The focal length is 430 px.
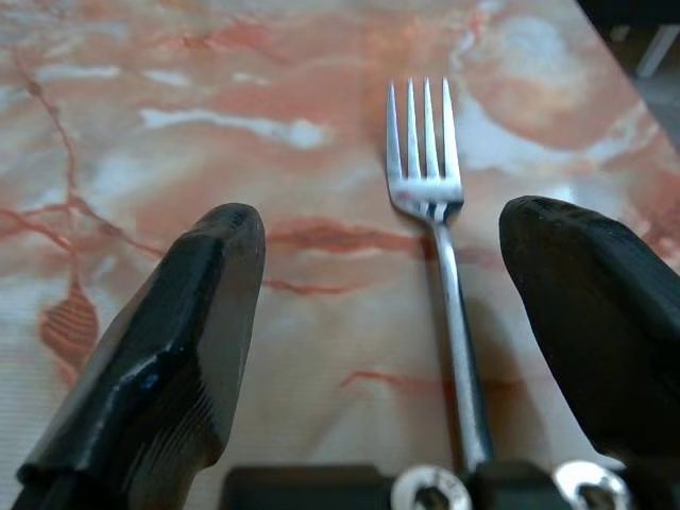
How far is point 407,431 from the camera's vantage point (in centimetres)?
8.9

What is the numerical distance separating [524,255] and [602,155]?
0.233 feet

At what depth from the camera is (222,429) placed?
8.0 centimetres

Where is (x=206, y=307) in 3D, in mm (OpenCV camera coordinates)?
(-19, 8, 62)

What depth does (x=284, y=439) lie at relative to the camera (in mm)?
89

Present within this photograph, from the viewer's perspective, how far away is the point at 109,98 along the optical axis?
176mm

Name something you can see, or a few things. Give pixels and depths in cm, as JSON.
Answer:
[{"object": "silver fork", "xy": [431, 190], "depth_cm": 13.2}]

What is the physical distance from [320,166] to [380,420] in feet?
0.274

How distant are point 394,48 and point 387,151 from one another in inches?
2.93

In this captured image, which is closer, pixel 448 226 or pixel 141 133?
pixel 448 226

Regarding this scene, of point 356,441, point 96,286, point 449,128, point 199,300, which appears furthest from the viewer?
point 449,128

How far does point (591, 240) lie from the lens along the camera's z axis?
0.228 ft

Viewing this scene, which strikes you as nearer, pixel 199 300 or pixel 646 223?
pixel 199 300

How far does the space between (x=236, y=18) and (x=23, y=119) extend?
0.110m

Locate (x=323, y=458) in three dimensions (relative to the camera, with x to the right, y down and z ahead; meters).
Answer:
(-0.004, 0.042, 0.088)

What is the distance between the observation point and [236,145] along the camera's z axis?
6.01 inches

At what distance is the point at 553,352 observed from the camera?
0.291 feet

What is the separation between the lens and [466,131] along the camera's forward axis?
0.151 meters
